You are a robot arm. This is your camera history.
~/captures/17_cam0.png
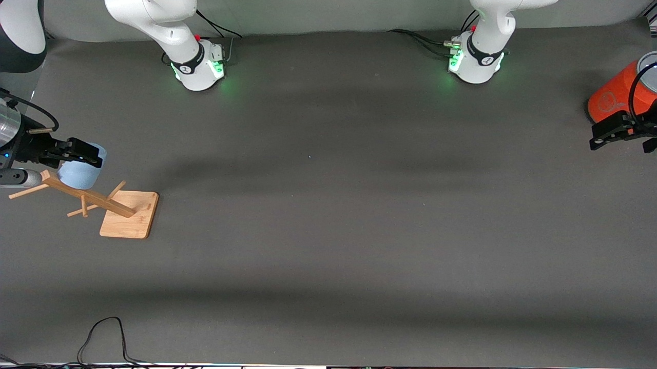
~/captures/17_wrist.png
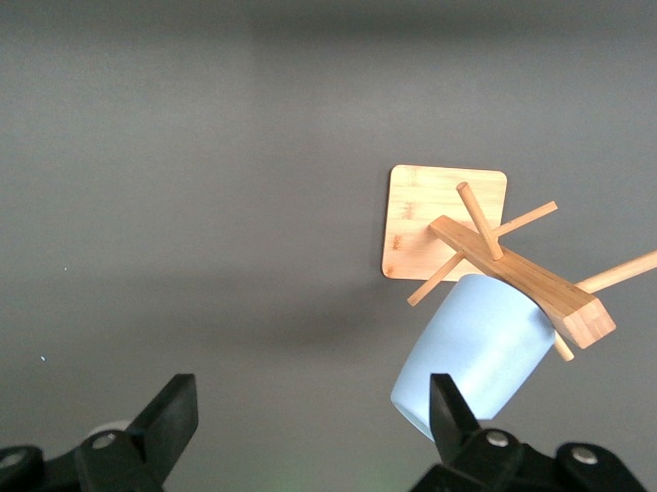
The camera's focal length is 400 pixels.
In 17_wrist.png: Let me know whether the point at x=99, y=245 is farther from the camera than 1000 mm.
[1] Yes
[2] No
2

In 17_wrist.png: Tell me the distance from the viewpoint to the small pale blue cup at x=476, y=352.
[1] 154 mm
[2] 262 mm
2

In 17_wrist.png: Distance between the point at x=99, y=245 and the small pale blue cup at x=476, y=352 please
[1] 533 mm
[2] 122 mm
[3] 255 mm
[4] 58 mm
1

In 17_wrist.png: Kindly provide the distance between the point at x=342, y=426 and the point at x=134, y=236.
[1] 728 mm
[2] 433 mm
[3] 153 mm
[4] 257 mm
2

